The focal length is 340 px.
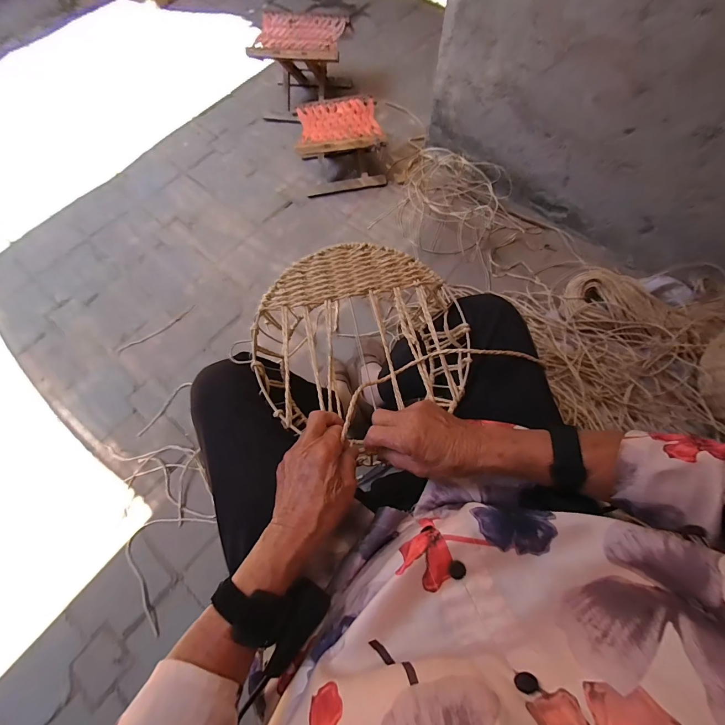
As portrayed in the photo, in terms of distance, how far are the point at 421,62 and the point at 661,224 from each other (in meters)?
1.300

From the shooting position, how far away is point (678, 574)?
0.222 m

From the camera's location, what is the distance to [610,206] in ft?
3.384

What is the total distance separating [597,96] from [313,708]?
125.1cm

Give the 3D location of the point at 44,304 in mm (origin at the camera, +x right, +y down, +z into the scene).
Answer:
(-994, -181, 1073)

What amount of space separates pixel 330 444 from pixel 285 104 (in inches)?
62.19

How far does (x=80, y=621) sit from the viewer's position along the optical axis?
74.4 centimetres

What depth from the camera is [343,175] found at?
131.2cm

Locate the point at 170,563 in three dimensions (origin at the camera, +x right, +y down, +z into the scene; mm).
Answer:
(-436, 456, 779)

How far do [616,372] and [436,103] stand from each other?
101.3 cm

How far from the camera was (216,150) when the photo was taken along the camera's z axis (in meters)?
1.364

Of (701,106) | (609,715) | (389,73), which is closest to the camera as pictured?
(609,715)

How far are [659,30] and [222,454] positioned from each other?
1.132m

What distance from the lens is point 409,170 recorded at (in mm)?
1287

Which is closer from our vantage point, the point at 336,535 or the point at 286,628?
the point at 286,628

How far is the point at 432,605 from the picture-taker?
24.9 centimetres

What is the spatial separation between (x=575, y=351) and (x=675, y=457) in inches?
29.98

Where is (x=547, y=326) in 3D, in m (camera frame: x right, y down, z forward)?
(0.530, -0.104, 0.984)

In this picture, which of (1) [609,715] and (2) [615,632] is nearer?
(1) [609,715]

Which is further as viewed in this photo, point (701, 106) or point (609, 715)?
point (701, 106)

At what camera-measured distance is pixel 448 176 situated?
1.256 meters

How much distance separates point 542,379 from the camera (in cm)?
44.9

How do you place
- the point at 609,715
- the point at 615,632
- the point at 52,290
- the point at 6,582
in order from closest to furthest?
1. the point at 609,715
2. the point at 615,632
3. the point at 6,582
4. the point at 52,290
